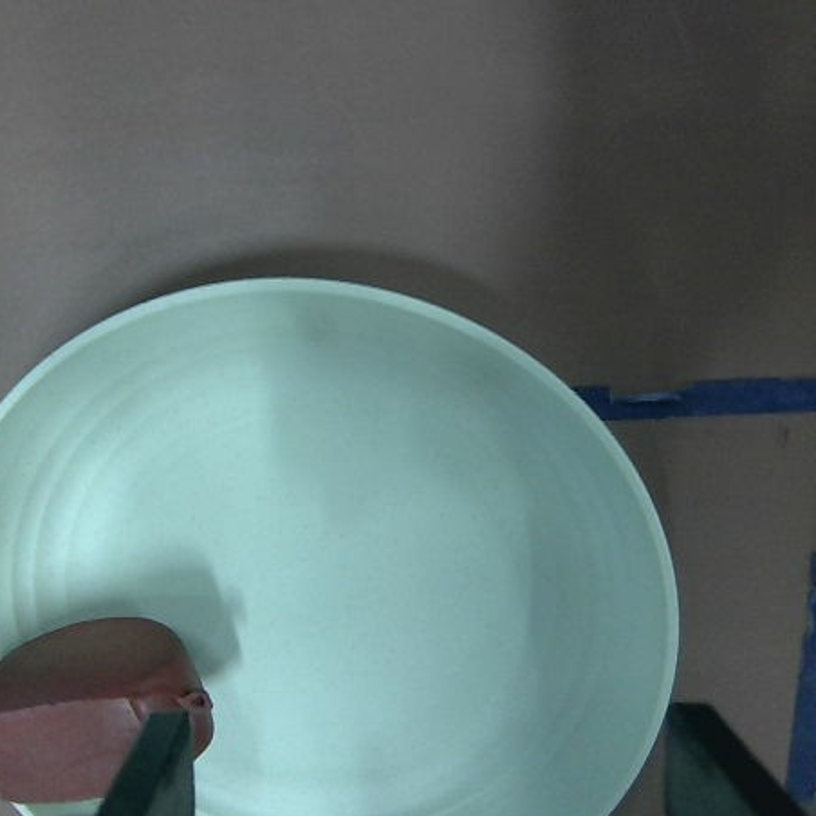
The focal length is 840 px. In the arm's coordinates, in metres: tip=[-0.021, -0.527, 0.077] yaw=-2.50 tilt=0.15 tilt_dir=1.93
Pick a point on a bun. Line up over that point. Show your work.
Bun: pixel (74, 732)
Going straight down, the gripper lands at: (415, 563)
Offset right in the image: about -0.088 m
Offset up in the image: about -0.029 m
Image right, in the arm's axes = (cos(yaw), sin(yaw)) = (cos(-2.50), sin(-2.50)) = (-0.801, -0.598)
Image up, in the arm's axes = (-sin(yaw), cos(yaw)) = (0.598, -0.801)
Move = offset right * image right + offset up * image up = -0.088 * (-0.801, -0.598) + (-0.029) * (0.598, -0.801) = (0.053, 0.076) m
New position = tip + move = (-0.021, -0.527) + (0.053, 0.076) = (0.032, -0.451) m
Length of the move = sqrt(0.053^2 + 0.076^2) = 0.093 m
Lined up to begin with (within 0.02 m)? 0.093 >= 0.02, so no
